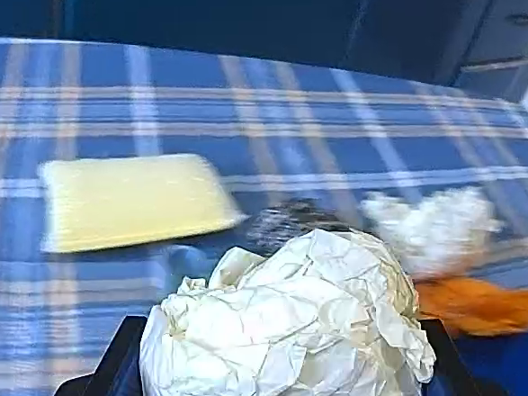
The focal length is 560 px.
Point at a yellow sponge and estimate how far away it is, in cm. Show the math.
Location: (139, 201)
Edge pixels: (46, 208), (232, 195)
Apparent size = sqrt((232 - 46)**2 + (208 - 195)**2) = 186 px
True size ~ 8.8 cm
Distance = focal length * true size / apparent size = 560 * 8.8 / 186 = 26.5 cm
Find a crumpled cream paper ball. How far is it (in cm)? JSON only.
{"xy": [292, 363], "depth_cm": 9.0}
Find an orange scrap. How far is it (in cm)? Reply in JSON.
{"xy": [481, 304], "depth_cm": 22.5}
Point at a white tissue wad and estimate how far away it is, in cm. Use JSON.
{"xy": [432, 223], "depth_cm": 25.2}
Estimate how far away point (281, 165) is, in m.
0.32
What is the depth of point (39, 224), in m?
0.25
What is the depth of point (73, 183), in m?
0.24
